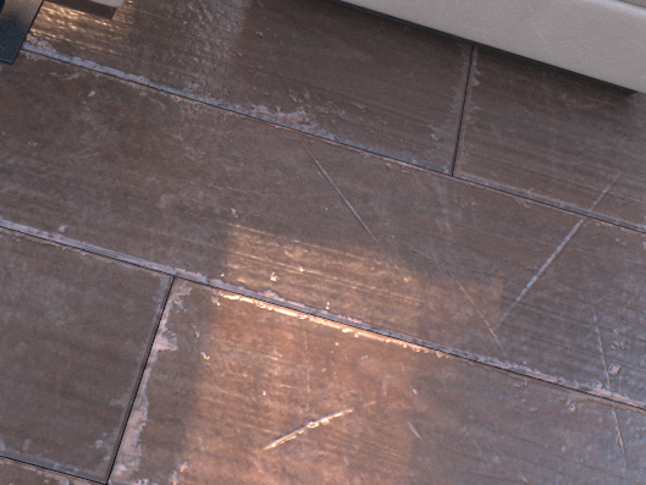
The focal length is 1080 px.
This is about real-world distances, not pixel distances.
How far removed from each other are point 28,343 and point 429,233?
2.14ft

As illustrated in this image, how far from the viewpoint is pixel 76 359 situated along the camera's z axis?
1577 millimetres

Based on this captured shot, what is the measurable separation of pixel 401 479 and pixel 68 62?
33.9 inches

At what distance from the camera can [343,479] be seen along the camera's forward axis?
158 centimetres

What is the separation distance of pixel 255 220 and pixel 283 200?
6 cm

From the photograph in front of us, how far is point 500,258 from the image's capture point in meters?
1.80

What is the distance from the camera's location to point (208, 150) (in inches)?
70.0

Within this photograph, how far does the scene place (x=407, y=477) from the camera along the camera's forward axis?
160 centimetres

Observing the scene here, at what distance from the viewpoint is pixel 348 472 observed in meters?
1.59

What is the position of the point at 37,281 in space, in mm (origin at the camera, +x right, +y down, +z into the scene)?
(-420, 56, 1617)

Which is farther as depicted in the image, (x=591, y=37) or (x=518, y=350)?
(x=591, y=37)

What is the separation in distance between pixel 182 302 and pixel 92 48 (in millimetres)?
488

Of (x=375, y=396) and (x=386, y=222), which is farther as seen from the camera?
(x=386, y=222)

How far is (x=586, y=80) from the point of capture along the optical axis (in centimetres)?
201

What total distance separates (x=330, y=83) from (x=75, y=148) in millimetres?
458

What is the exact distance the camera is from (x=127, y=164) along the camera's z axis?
1.74m

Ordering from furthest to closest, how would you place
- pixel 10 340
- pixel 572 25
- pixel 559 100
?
pixel 559 100, pixel 572 25, pixel 10 340

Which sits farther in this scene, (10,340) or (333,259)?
(333,259)

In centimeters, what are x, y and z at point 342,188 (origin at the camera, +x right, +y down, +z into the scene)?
(3, -9, 180)

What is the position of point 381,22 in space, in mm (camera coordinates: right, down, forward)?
(109, -408, 1978)

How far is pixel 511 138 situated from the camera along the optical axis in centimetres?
192

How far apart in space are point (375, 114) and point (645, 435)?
2.24 feet

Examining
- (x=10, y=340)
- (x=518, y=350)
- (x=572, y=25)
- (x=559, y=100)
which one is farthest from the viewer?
(x=559, y=100)
